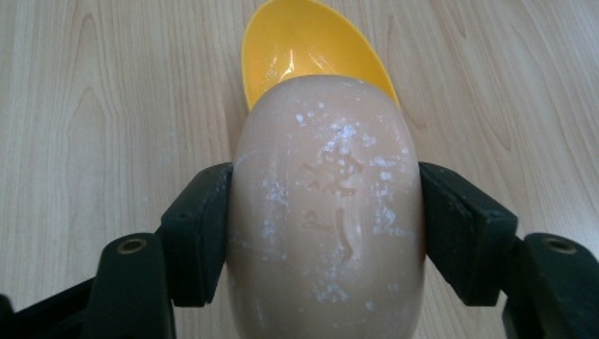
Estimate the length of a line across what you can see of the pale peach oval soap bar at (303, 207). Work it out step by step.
True size ≈ 5.1 cm
Endpoints: (229, 207), (421, 207)
Size in pixels = 421 - 229 = 192 px
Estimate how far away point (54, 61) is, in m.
0.206
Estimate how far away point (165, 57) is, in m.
0.216
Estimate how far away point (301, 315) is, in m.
0.068
